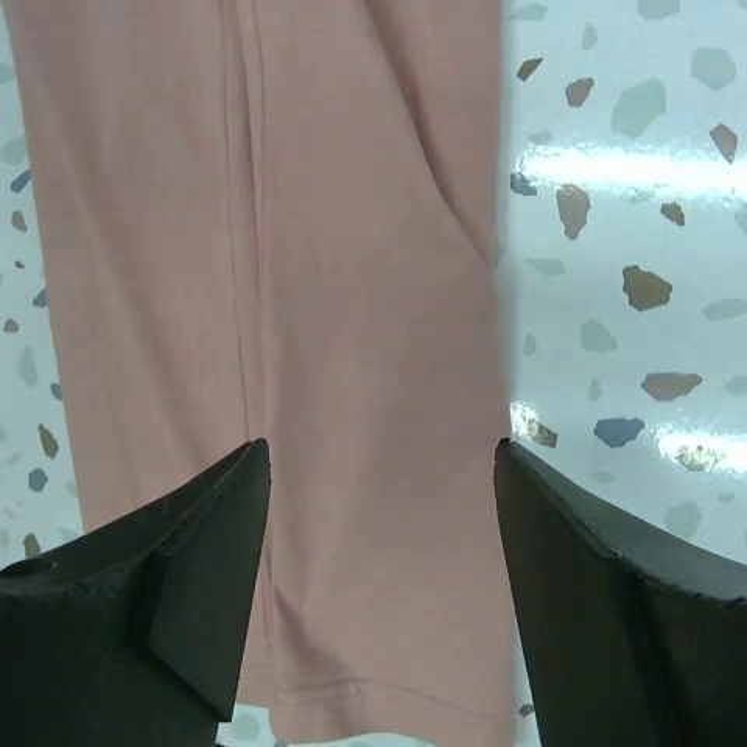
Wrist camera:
whats the distance to the pink fabric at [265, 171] from the gripper fingers
I need it in metres. Format: JSON
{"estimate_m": 0.165}
